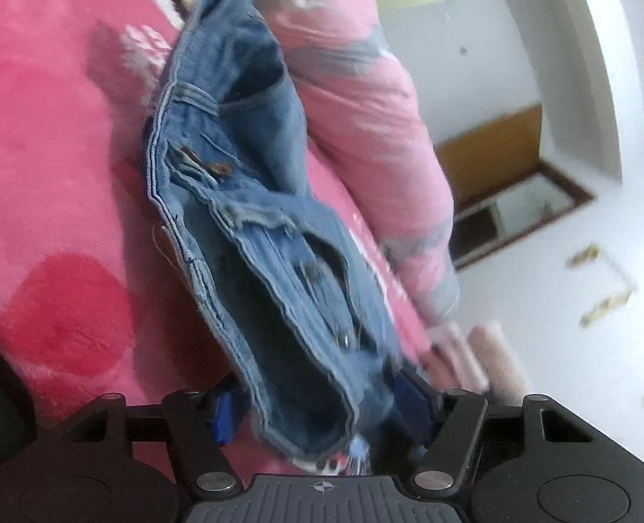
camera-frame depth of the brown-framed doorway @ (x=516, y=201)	284.1 centimeters.
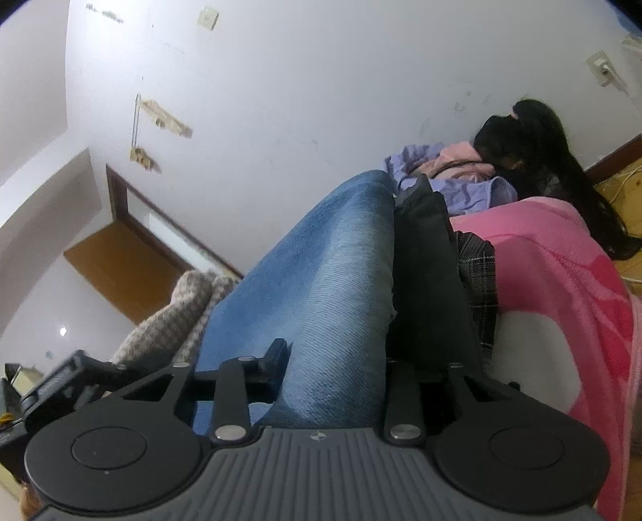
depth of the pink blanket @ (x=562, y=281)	15.7 centimeters.
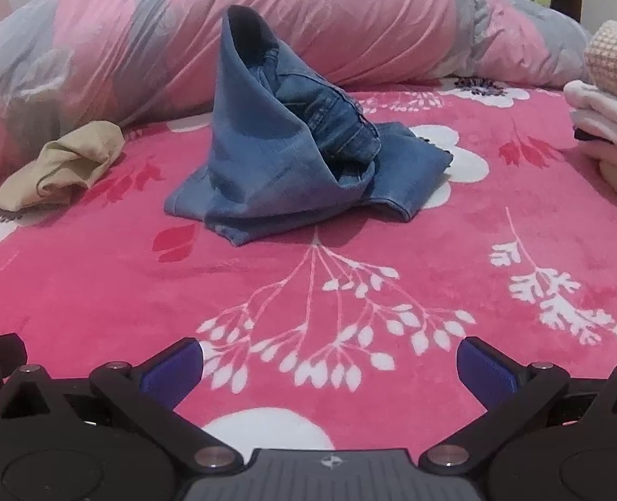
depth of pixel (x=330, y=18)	59.6 centimeters.
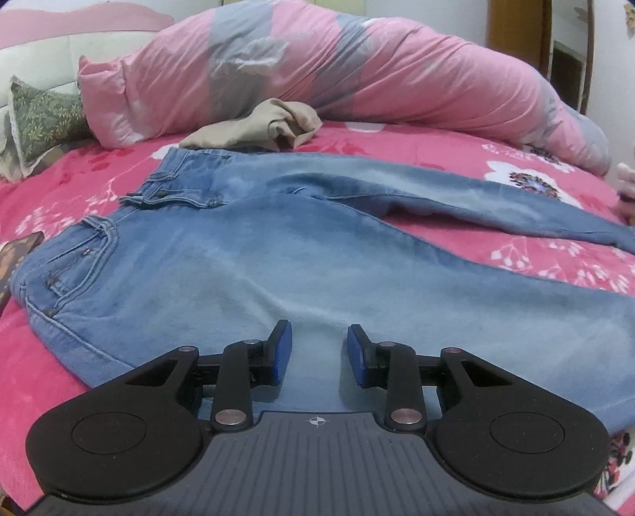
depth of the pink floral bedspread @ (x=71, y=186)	35.5 centimeters.
